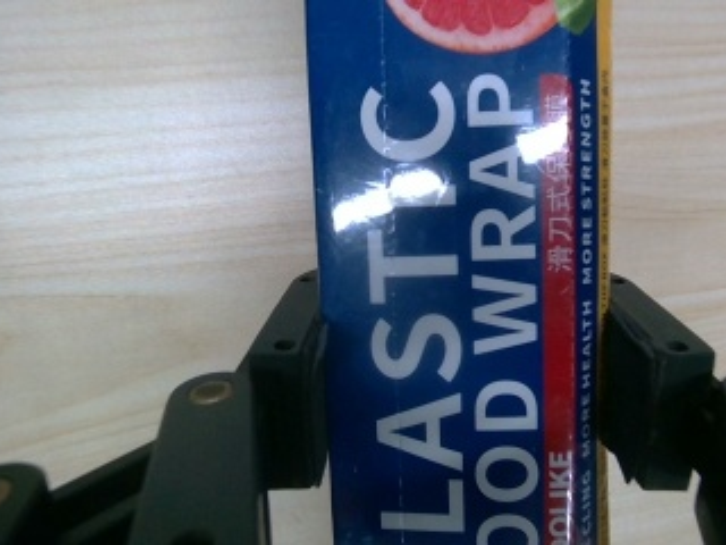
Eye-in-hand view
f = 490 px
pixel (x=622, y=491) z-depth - 178 mm.
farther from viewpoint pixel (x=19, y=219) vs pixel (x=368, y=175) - Pixel (x=19, y=219).
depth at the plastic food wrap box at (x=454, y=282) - 78 mm.
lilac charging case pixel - Not visible.
